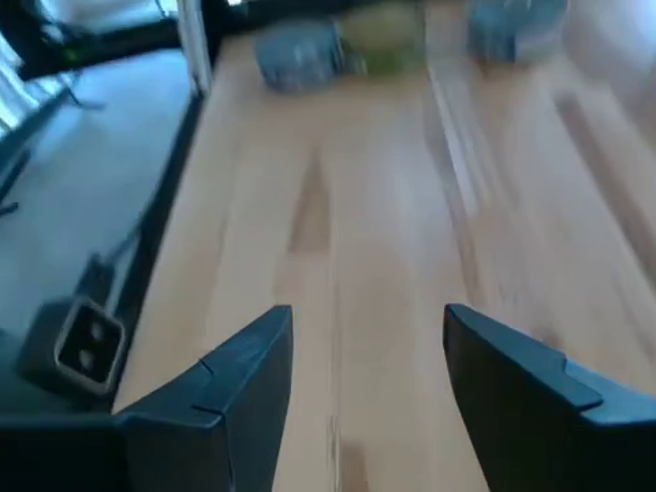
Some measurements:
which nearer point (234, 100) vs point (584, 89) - point (584, 89)
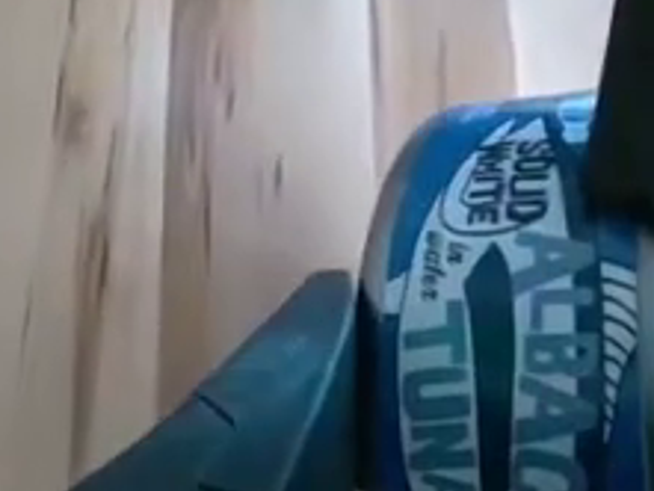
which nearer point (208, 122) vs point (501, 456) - point (501, 456)
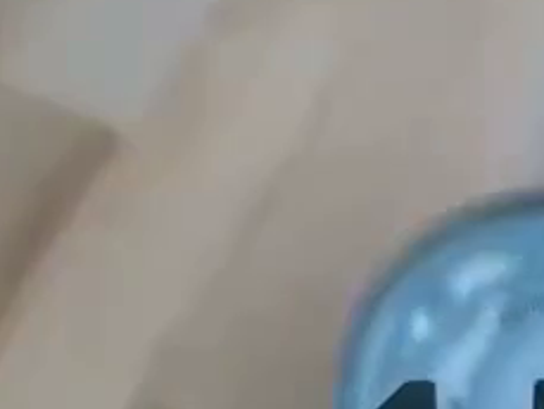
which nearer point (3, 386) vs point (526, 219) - point (526, 219)
